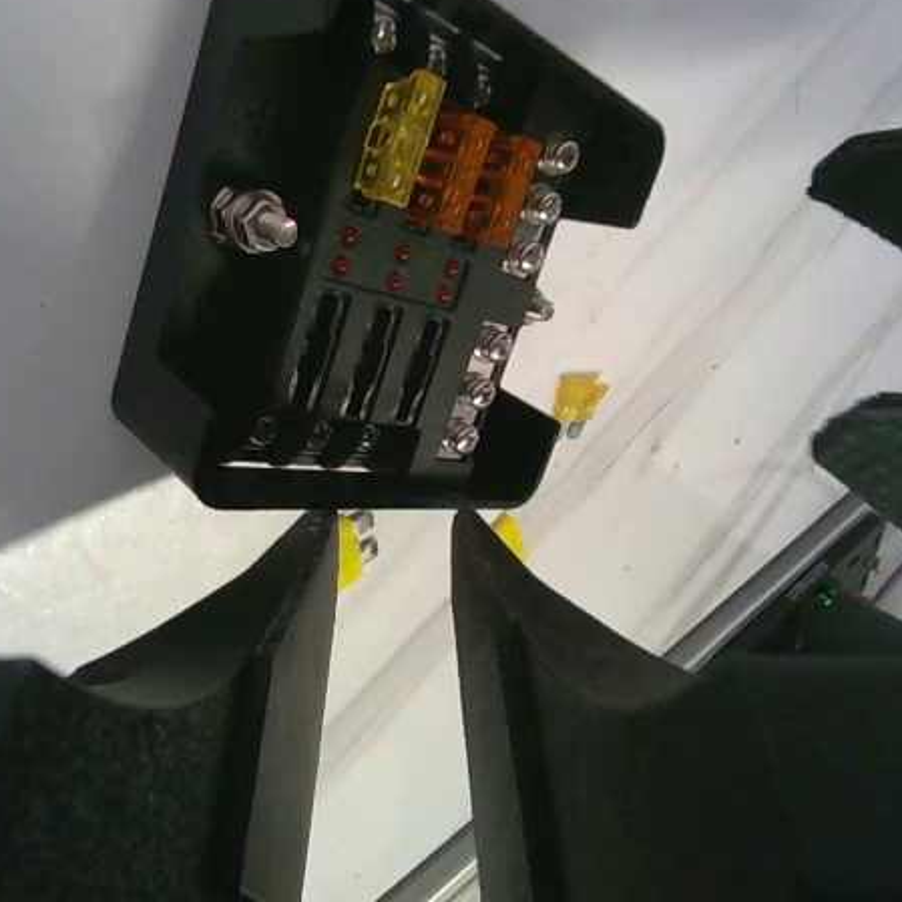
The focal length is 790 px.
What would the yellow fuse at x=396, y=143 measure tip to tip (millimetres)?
20
